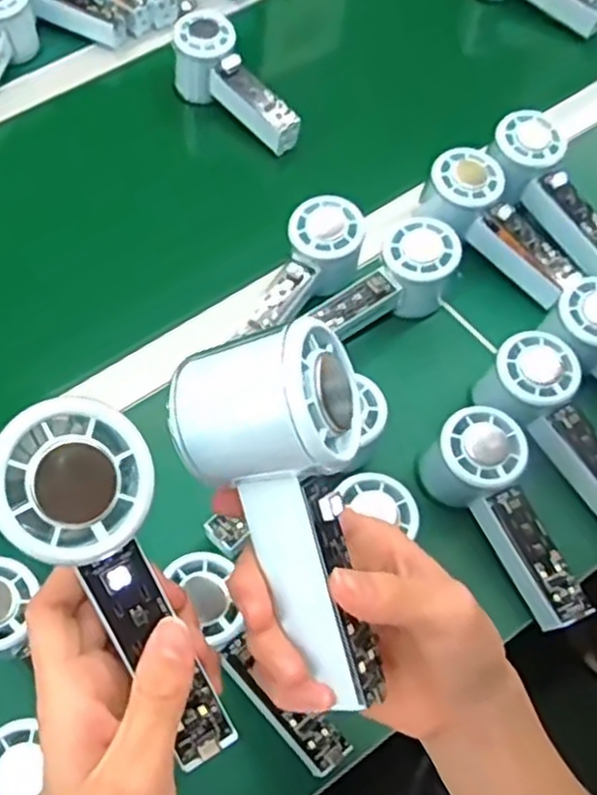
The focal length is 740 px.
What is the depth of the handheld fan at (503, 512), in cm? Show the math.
Endpoints: (441, 428), (593, 609)
Physical size ≈ 16.0 cm
Size in pixels = √((593 - 441)² + (609 - 428)²) = 236 px
Depth = focal length × physical size / size in pixels = 740 × 16.0 / 236 = 50.2 cm
